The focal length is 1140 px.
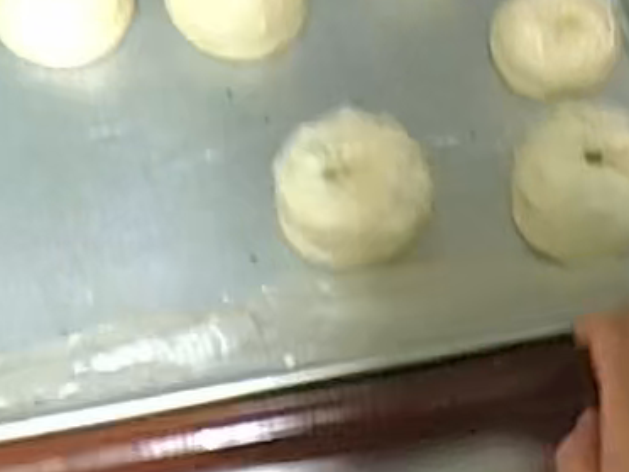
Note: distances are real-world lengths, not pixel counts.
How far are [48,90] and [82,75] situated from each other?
19 mm

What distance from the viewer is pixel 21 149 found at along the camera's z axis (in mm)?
609

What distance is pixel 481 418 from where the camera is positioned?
21.11 inches

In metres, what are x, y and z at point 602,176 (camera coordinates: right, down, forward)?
(0.134, -0.027, 0.520)

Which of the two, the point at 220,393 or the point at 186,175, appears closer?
the point at 220,393

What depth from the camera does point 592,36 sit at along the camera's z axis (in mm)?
569

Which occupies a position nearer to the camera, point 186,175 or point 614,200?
point 614,200

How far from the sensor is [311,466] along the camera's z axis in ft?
1.761

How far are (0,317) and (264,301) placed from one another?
0.131 m

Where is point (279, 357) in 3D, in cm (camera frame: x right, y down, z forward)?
(-1.6, 5.7, 54.1)

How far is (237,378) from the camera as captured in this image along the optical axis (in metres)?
0.540

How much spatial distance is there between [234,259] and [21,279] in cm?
10.4

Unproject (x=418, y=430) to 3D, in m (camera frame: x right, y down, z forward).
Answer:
(0.050, 0.092, 0.539)

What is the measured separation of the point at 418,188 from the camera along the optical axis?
53.9 cm

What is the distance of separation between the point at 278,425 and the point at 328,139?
0.136 metres

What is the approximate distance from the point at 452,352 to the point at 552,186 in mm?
92

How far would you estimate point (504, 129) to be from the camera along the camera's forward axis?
23.70 inches

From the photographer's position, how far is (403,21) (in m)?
0.629

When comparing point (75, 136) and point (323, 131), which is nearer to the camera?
point (323, 131)

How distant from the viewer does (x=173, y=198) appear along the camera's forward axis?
59.2cm

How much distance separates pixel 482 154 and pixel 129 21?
20.6cm
